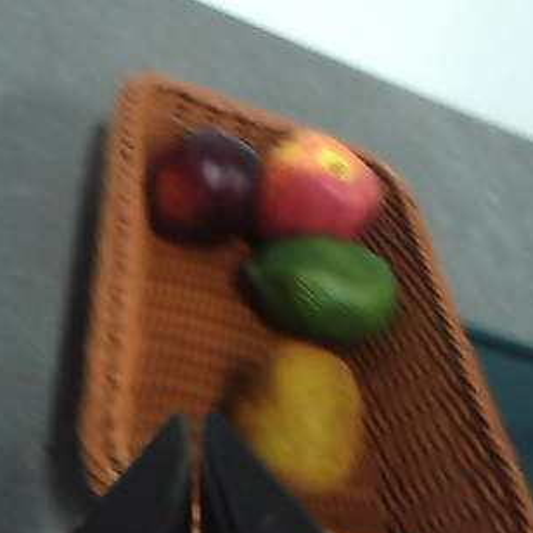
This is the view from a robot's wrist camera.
Is the breadth of the red apple @ (319, 191) smaller than 10 cm? Answer: yes
farther from camera: the brown wicker basket or the red apple @ (319, 191)? Answer: the red apple
Distance, the brown wicker basket @ (435, 511) to the red apple @ (319, 191)? Answer: 16.9 cm
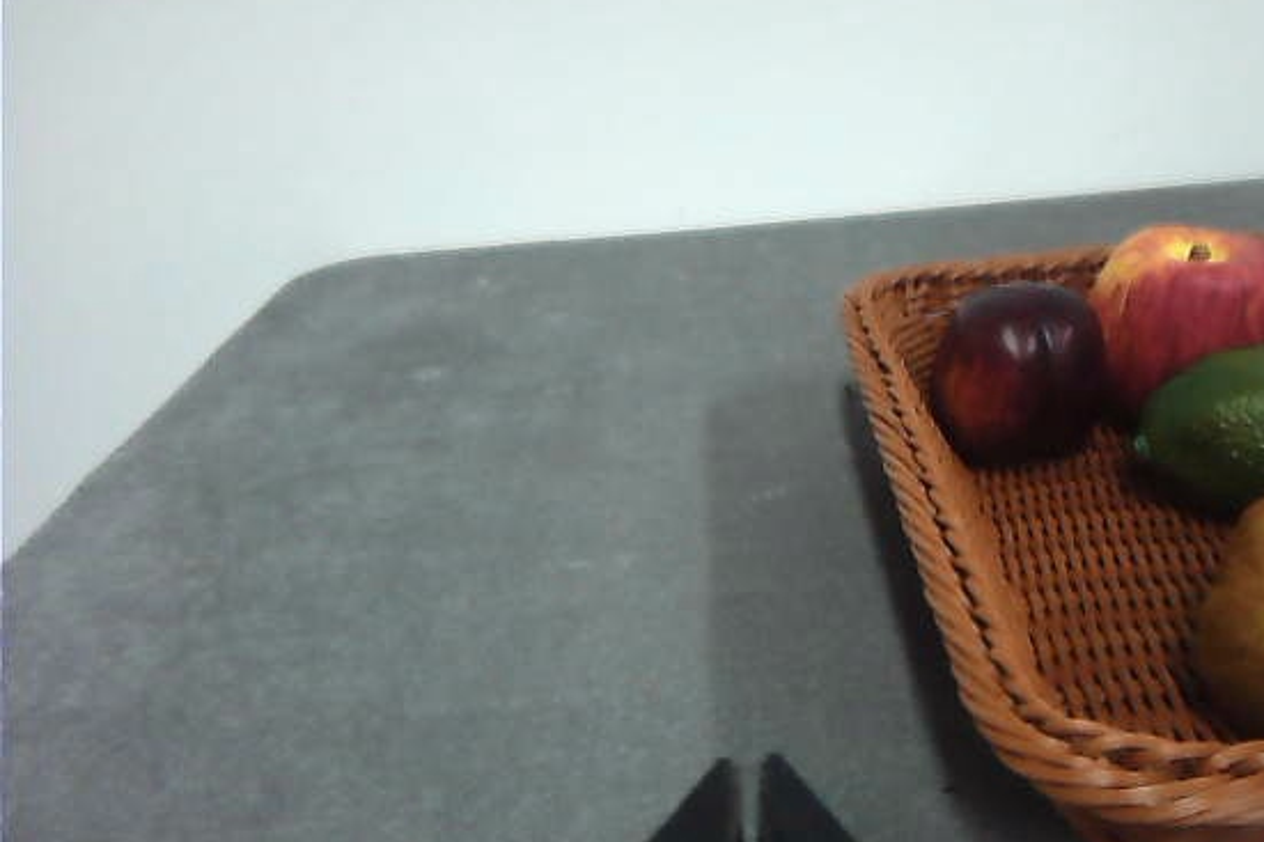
Is the breadth of the dark red fruit smaller than 10 cm? Answer: yes
